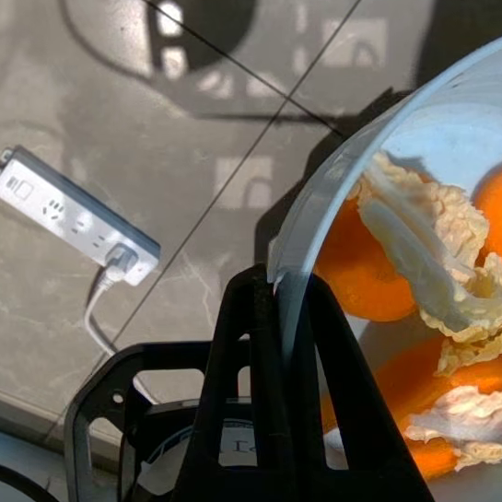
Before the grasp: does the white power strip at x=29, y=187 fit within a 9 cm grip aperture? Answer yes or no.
Yes.
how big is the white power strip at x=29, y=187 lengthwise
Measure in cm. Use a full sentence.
Along its longest axis, the white power strip at x=29, y=187 measures 21.0 cm.
